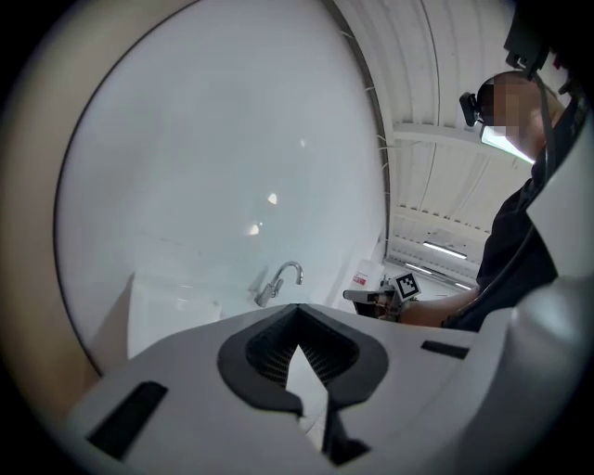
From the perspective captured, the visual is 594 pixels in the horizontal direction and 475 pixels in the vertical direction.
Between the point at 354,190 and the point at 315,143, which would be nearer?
the point at 315,143

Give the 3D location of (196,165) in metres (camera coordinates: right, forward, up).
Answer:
(-0.293, 0.326, 0.209)

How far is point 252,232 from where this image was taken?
1.803 feet

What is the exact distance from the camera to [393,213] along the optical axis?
9.043 feet

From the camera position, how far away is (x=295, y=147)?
571 millimetres

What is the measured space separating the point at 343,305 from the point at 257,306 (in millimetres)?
1006

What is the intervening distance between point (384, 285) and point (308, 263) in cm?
64.4

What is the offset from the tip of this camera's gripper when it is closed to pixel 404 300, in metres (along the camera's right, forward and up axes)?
(0.243, 0.156, -0.095)

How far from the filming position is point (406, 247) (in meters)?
4.56

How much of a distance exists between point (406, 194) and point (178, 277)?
10.767 ft

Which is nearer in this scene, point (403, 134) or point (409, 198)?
point (403, 134)

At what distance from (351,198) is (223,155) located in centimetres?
108.5

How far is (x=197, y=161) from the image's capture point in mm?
324

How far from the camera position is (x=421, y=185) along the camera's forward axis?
5.965 ft

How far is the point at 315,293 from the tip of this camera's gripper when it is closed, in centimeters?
119.0

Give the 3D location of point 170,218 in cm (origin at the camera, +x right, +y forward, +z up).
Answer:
(-36.1, 31.5, 5.4)

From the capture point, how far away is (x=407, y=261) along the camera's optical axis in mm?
5269

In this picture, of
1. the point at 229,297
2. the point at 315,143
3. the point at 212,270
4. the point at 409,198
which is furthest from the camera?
the point at 409,198

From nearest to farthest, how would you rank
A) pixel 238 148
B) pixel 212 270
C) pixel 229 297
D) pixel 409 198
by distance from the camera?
1. pixel 238 148
2. pixel 212 270
3. pixel 229 297
4. pixel 409 198

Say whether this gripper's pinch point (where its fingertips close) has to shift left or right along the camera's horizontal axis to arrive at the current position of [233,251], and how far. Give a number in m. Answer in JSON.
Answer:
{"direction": "left", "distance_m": 0.253}

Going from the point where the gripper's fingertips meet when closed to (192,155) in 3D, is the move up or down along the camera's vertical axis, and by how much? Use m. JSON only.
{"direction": "up", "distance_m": 0.287}

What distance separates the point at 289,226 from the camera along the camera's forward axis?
27.39 inches

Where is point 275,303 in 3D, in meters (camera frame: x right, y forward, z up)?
(-0.135, 0.797, -0.405)

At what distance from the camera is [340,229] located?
117.8 cm

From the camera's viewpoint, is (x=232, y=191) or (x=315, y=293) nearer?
(x=232, y=191)

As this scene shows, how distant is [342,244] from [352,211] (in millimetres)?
330

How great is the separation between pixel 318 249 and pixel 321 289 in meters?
0.52
